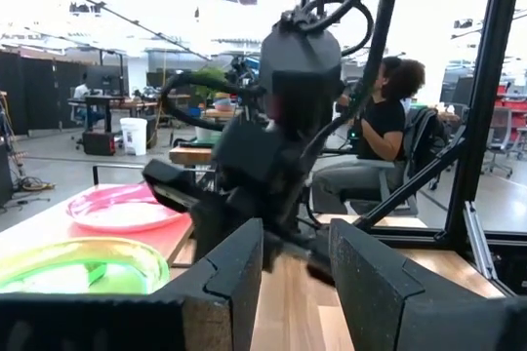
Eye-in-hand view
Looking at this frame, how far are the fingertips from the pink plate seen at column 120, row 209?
38.1 cm.
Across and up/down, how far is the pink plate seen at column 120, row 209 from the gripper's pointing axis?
21.5 cm left / 12.9 cm down.
